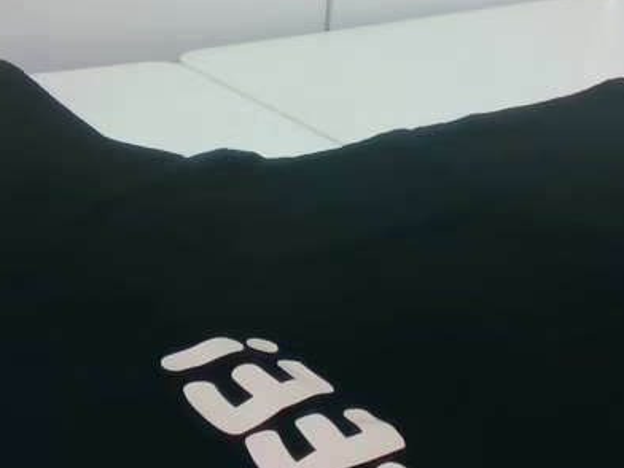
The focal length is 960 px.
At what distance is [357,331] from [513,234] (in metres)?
0.142

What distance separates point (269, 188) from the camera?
0.560 metres

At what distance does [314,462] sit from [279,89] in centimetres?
46.1

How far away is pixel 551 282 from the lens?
1.570 ft

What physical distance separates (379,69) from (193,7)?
0.187m

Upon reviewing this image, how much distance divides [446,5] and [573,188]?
49.1 cm

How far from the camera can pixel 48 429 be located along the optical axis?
0.349 meters

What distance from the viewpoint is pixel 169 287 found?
0.448m

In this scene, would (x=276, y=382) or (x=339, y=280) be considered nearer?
(x=276, y=382)

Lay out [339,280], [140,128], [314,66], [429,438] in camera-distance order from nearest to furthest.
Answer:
[429,438]
[339,280]
[140,128]
[314,66]

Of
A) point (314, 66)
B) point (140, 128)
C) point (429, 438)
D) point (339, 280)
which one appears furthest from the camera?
point (314, 66)

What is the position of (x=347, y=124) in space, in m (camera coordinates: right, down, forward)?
(0.025, -0.078, 0.687)

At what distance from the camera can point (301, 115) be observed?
0.701 metres

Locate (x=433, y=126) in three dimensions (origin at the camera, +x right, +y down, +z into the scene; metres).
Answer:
(0.085, -0.075, 0.683)

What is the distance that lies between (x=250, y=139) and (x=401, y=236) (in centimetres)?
17.4

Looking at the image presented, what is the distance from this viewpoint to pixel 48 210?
50.5 centimetres

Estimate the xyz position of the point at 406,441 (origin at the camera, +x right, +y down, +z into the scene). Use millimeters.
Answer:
(35, 76, 355)

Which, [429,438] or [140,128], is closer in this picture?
[429,438]

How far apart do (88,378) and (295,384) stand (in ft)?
0.271

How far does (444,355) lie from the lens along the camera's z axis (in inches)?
16.19

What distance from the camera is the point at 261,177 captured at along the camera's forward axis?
0.572 meters

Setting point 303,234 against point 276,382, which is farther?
point 303,234

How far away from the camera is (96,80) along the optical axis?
0.760 metres
